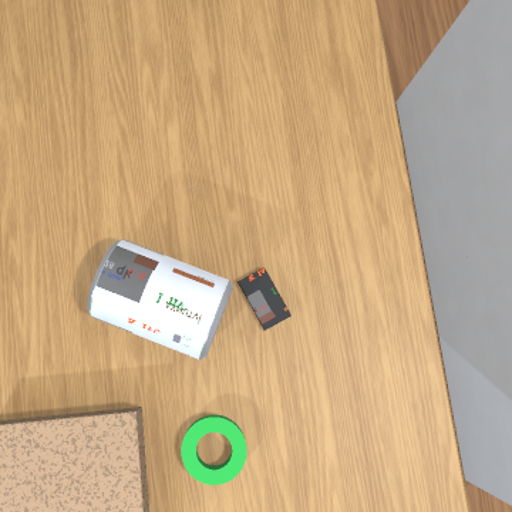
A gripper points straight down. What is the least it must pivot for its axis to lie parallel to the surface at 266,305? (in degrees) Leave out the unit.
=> 90
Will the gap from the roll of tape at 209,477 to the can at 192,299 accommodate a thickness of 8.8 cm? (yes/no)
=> No.
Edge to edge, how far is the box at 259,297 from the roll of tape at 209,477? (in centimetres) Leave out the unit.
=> 8.6
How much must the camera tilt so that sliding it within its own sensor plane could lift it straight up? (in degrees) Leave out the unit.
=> 81
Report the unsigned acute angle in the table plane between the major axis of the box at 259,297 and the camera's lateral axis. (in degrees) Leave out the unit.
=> 61
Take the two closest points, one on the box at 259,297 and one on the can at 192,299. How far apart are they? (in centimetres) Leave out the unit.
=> 1.3
